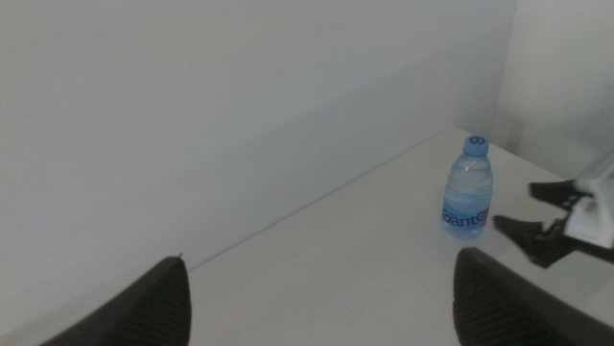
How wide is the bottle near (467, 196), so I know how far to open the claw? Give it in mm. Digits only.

62

